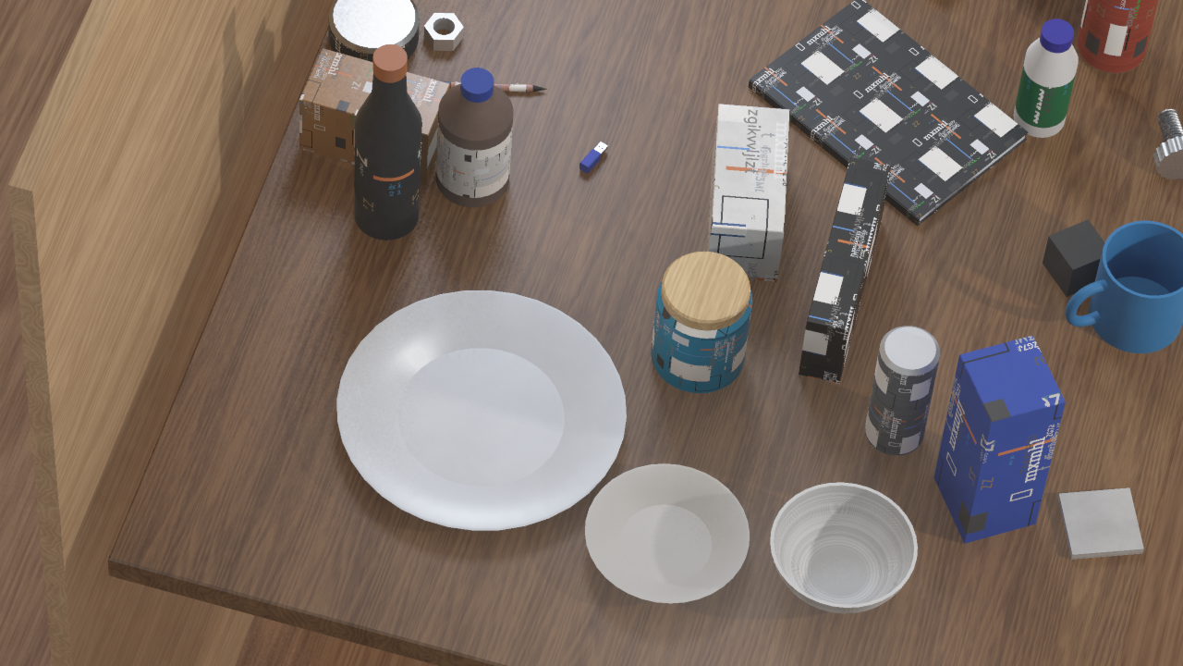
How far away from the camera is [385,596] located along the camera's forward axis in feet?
12.837

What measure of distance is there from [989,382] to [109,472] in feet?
2.595

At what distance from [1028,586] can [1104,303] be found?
0.288 metres

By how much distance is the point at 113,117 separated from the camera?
12.077 feet

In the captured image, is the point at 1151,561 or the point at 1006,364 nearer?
the point at 1006,364

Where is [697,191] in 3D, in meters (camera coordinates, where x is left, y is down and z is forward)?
(-0.098, -0.131, 4.181)

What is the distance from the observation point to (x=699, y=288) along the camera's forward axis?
3980mm

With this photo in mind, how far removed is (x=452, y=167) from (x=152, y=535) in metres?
0.453

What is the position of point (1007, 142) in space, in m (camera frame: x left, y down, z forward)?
(-0.389, -0.178, 4.218)

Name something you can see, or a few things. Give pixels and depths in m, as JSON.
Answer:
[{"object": "bottle", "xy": [474, 141], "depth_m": 4.075}, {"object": "jar", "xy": [701, 322], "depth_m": 3.961}]

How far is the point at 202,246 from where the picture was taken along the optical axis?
4.155 m

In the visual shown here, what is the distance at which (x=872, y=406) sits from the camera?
3.986 meters

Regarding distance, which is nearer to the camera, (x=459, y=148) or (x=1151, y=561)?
(x=459, y=148)

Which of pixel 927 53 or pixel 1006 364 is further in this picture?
pixel 927 53

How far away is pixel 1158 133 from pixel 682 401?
555mm

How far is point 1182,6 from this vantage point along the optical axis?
4338mm

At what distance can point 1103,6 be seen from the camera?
4213 mm

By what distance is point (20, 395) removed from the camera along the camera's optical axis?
506.5 centimetres
